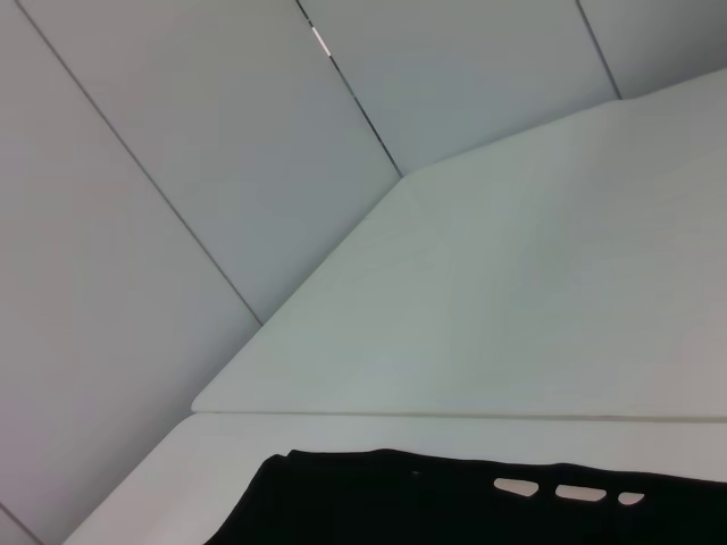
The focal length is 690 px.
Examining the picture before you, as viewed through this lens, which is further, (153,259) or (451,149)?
(451,149)

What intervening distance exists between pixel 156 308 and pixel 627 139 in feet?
2.061

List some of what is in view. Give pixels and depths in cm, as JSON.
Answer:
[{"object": "gray wall panels", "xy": [205, 172], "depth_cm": 97.1}]

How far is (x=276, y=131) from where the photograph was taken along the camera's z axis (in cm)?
105.3

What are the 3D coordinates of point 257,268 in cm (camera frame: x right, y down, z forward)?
(-16.7, -1.0, 101.7)

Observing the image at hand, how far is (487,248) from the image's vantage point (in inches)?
30.71

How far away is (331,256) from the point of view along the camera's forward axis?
1080 millimetres

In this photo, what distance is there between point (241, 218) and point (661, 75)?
602 millimetres

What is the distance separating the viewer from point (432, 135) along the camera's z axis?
113.6cm

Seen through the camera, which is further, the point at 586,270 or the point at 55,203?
the point at 55,203

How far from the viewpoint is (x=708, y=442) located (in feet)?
1.299

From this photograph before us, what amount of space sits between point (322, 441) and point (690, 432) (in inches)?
12.88

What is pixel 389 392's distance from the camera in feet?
2.091

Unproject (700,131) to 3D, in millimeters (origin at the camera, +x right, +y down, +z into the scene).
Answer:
(346, -151, 728)

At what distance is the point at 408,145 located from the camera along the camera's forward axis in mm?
1174

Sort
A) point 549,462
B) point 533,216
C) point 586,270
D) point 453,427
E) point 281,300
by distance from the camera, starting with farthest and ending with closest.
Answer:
point 281,300, point 533,216, point 586,270, point 453,427, point 549,462

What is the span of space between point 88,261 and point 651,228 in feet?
2.128

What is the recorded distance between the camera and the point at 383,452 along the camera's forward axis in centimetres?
55.8
